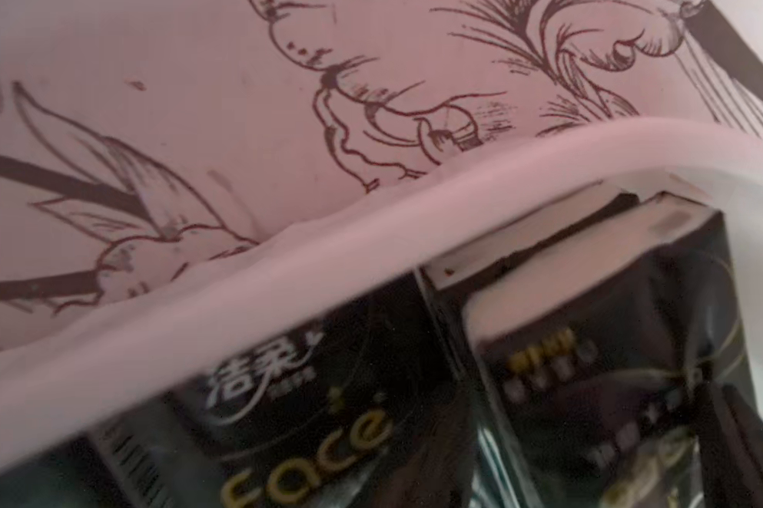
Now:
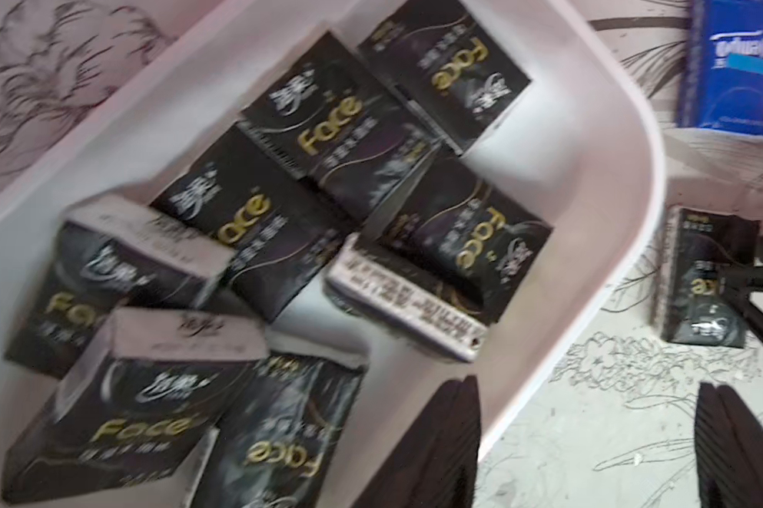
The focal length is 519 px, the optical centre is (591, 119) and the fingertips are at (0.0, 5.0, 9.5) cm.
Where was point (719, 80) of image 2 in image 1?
out of view
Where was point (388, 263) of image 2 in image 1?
out of view
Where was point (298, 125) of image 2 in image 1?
[237, 455]
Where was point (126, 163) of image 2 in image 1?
out of view
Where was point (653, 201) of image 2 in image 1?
out of view
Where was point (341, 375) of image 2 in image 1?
out of view
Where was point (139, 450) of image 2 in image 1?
out of view
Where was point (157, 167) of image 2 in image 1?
out of view
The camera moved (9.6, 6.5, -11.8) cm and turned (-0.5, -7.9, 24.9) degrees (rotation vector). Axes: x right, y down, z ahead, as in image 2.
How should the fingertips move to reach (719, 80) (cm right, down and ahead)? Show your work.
Same point in image 1: out of view, so can't triangulate
Depth by eye ≈ 25.6 cm
Right of the camera = (x − centre x) × depth ÷ focal length = (719 − 591) × 25.6 ÷ 519 = 6.3 cm
Down from the camera = (y − centre y) × depth ÷ focal length = (80 − 119) × 25.6 ÷ 519 = -1.9 cm
From the fingertips = (right, down, depth) − fingertips = (6.3, -1.9, 25.6) − (0.0, 5.0, 9.5) = (6.3, -6.9, 16.1) cm
Between the fingers? no
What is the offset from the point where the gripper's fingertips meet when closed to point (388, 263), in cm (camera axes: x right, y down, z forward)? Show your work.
Same point in image 1: out of view, so can't triangulate
Depth by eye ≈ 19.5 cm
Right of the camera ≈ -7.6 cm
Down from the camera ≈ 5.0 cm
From the fingertips = (right, down, depth) − fingertips = (-7.6, 5.0, 19.5) − (0.0, 5.0, 9.5) = (-7.6, 0.0, 10.0) cm
Between the fingers? no
